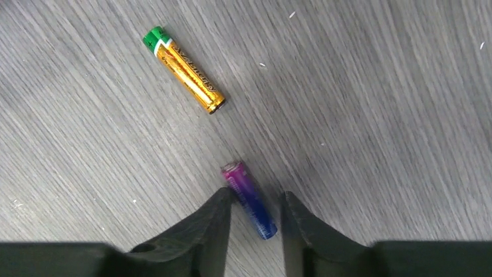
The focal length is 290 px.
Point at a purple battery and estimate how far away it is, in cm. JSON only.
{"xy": [237, 176], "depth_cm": 14.3}
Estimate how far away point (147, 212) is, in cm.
15.5
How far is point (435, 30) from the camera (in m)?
0.129
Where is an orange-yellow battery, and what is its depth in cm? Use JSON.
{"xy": [166, 50], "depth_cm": 12.1}
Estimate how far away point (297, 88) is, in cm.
13.6
